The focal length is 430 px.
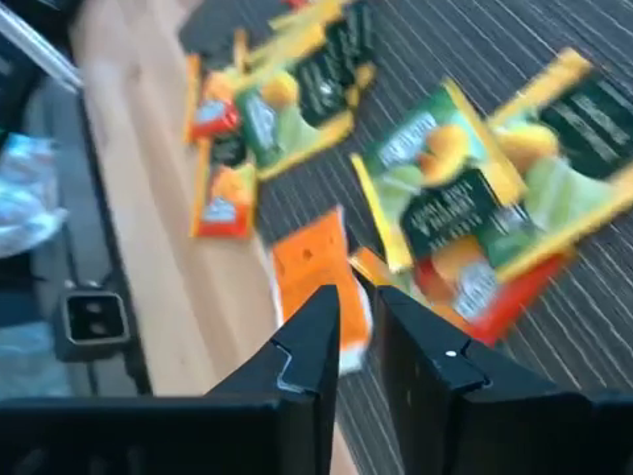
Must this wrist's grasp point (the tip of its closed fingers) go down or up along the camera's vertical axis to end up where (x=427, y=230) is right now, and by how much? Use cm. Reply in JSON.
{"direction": "up", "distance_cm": 2.1}

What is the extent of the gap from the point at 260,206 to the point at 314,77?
8.5 cm

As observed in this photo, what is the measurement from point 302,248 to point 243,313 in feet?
0.209

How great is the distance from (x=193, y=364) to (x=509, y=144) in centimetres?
23.7

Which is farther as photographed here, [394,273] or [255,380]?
[394,273]

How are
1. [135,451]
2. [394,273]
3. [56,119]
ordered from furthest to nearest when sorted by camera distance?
[56,119] > [394,273] > [135,451]

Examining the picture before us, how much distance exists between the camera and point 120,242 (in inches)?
15.04

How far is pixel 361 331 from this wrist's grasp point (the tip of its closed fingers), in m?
0.101

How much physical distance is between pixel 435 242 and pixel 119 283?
292mm

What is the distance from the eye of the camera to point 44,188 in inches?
105.82

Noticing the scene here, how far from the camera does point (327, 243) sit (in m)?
0.229

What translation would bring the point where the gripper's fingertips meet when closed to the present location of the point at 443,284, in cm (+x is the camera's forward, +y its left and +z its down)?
(7.8, -4.4, 0.3)

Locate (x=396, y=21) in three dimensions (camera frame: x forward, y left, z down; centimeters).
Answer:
(23.1, -4.3, -11.7)

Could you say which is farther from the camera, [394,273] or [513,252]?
[394,273]

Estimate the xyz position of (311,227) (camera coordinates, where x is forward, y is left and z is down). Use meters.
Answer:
(0.240, 0.002, -0.006)

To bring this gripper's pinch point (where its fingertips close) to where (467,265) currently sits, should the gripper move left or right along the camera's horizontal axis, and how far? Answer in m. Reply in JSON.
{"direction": "right", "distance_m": 0.052}

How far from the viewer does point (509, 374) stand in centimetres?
6.3

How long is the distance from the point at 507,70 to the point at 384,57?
0.226 ft

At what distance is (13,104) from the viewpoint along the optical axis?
1.986 feet

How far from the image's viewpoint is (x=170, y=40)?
0.384 meters

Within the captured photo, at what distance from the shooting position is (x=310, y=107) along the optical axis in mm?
249

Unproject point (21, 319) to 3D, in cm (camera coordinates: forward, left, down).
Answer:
(219.7, 150.3, 42.1)

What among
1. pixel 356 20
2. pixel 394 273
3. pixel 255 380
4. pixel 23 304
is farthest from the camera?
pixel 23 304

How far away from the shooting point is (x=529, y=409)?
0.044 metres

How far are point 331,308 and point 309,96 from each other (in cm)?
18.6

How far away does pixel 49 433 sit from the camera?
0.112 ft
